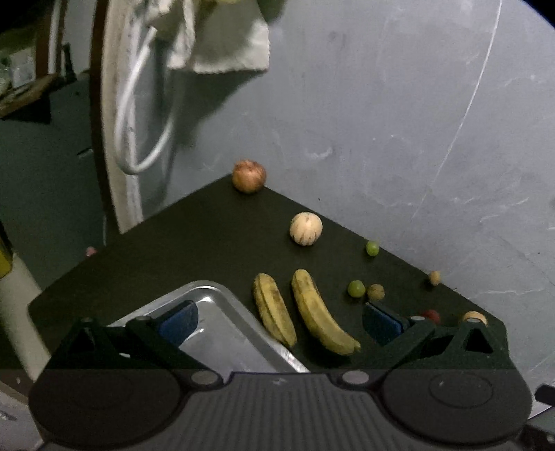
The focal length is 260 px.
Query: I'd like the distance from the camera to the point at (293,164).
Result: Around 46.5 cm.
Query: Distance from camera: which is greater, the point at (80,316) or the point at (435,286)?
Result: I think the point at (435,286).
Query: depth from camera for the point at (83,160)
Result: Approximately 72.5 cm.
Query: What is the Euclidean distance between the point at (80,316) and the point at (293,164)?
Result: Straight line: 42.2 cm.
